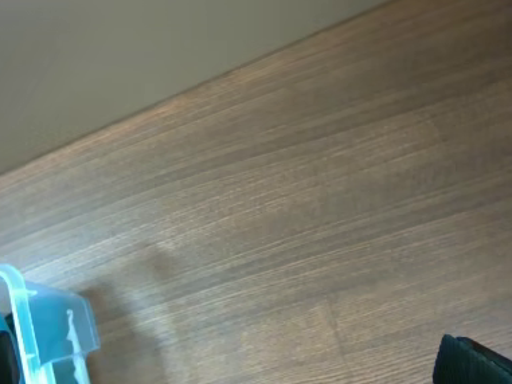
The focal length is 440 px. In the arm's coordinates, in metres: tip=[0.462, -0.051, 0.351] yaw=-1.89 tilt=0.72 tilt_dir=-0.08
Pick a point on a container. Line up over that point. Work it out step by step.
Container: at (50, 312)
Going straight down, the gripper lands at: (314, 323)
Offset right in the image ≈ -0.244 m
Offset up in the image ≈ 0.010 m
Image right, in the arm's axes = (cos(yaw), sin(yaw)) = (cos(-1.89), sin(-1.89)) = (-0.314, -0.949)
Image up, in the arm's axes = (-sin(yaw), cos(yaw)) = (0.949, -0.314)
Move = offset right × image right + offset up × image up = -0.244 × (-0.314, -0.949) + 0.010 × (0.949, -0.314) = (0.086, 0.228) m
Goal = tip + move = (0.462, -0.051) + (0.086, 0.228) = (0.548, 0.177) m
Distance to move = √(0.086² + 0.228²) = 0.244 m
Lined up already (within 0.02 m)? 0.244 ≥ 0.02, so no
